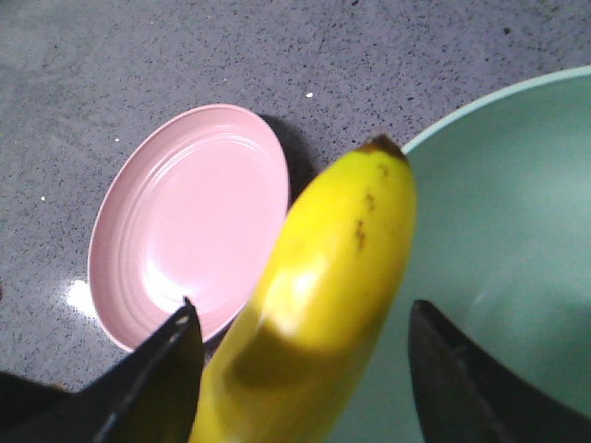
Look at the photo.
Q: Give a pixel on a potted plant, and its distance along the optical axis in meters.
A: Not in frame
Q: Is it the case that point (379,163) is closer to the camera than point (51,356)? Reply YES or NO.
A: YES
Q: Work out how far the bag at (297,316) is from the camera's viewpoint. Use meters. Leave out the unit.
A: Bag not visible
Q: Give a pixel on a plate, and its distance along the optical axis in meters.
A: (195,222), 0.362 metres
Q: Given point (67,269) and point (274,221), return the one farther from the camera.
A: point (67,269)
